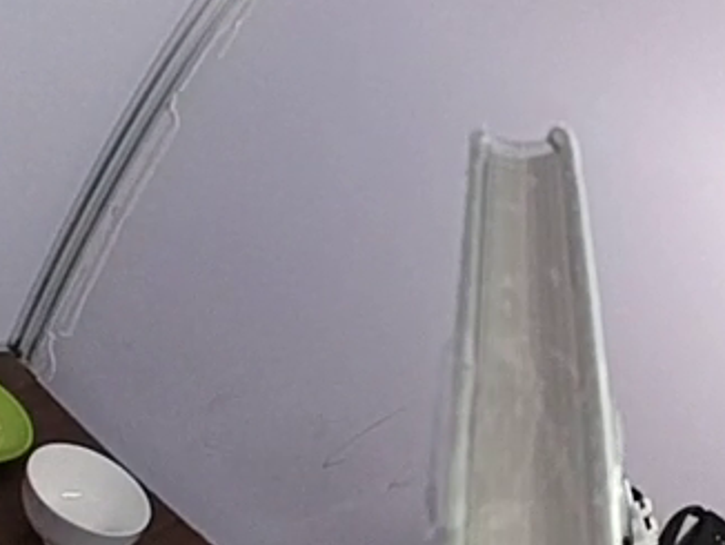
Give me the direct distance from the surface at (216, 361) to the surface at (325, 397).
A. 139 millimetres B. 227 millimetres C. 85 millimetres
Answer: A.
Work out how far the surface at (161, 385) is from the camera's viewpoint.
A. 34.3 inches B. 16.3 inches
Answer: A.
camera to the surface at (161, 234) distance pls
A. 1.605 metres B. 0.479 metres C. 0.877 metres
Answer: C.
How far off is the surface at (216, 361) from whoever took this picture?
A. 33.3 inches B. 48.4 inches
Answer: A.
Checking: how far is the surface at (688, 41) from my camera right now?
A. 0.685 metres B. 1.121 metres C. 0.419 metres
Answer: A.
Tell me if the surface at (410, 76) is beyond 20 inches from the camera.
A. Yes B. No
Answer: A.
